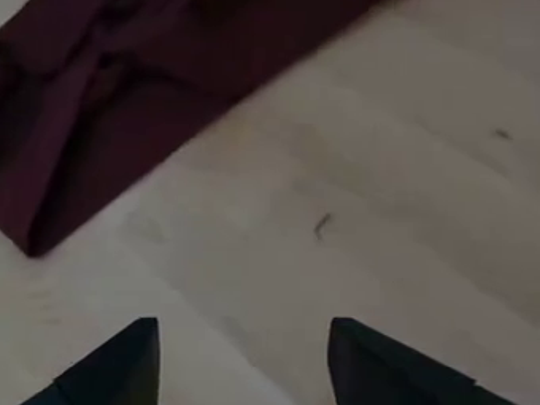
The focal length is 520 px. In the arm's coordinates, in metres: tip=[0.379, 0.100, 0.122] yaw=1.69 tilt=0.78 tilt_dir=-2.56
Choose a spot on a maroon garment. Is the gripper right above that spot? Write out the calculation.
Maroon garment: pixel (146, 40)
Going straight down, the gripper lands at: (338, 377)
Error right in the image: about -0.079 m
Error up in the image: about 0.173 m
Image right, in the arm's axes = (cos(yaw), sin(yaw)) = (cos(1.69), sin(1.69)) = (-0.119, 0.993)
Image up, in the arm's axes = (-sin(yaw), cos(yaw)) = (-0.993, -0.119)
Move = error right * image right + error up * image up = -0.079 * (-0.119, 0.993) + 0.173 * (-0.993, -0.119) = (-0.162, -0.099) m
New position = tip + move = (0.379, 0.100) + (-0.162, -0.099) = (0.217, 0.001) m
Distance to move = sqrt((-0.162)^2 + (-0.099)^2) = 0.190 m
Lined up (within 0.02 m)? 0.190 >= 0.02, so no
